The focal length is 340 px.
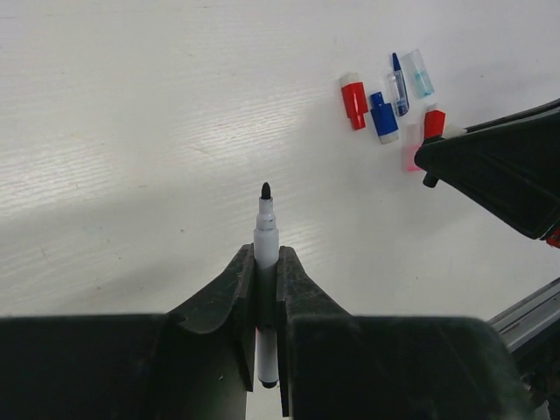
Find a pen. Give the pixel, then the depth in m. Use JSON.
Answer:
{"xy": [264, 229], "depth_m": 0.121}

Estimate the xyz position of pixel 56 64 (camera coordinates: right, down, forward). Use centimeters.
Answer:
(-12.3, -8.2, 18.5)

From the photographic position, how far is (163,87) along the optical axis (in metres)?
0.208

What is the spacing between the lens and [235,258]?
12.4cm

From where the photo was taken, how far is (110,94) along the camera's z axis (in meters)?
0.196

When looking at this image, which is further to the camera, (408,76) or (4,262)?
(408,76)

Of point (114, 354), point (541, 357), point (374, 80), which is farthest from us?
point (541, 357)

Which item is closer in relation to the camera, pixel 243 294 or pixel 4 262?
pixel 243 294

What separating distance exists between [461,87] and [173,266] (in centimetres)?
29.4

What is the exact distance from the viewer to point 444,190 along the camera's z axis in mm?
311

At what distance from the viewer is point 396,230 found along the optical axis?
0.952 feet

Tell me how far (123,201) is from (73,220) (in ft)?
0.094

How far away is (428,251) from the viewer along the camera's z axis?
0.307 meters

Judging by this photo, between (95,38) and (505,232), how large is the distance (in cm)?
39.1

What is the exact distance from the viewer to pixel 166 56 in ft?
0.681

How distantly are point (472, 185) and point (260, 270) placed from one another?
146mm

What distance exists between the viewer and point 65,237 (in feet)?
0.626

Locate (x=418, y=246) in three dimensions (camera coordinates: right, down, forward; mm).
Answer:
(121, 28, 302)
